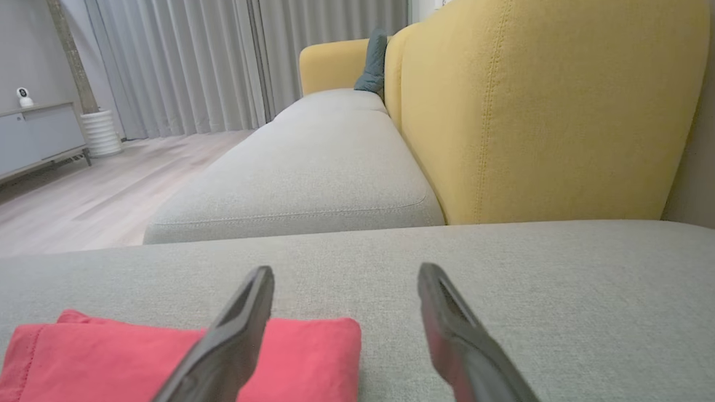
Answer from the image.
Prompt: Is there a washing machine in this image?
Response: No.

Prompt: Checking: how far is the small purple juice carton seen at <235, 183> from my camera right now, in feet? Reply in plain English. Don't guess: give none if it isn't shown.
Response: none

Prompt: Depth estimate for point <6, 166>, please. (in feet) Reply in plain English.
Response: Measured from the camera, point <6, 166> is 6.8 feet away.

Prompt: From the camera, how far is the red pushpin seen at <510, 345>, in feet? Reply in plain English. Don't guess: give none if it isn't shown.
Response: none

